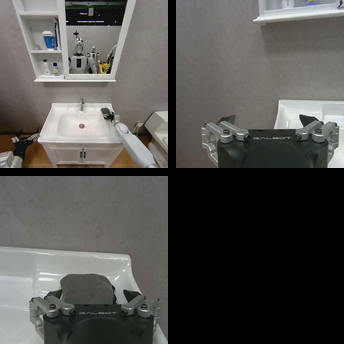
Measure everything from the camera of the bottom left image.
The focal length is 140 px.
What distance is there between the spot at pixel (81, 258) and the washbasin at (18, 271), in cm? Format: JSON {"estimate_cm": 15.5}
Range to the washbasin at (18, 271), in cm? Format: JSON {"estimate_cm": 32.8}
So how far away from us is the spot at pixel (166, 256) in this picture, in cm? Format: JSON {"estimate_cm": 34.1}
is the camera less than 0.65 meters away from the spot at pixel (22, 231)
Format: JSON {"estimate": true}
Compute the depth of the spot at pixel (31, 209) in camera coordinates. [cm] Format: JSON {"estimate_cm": 30.0}
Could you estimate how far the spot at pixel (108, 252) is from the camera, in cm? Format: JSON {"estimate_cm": 34.2}
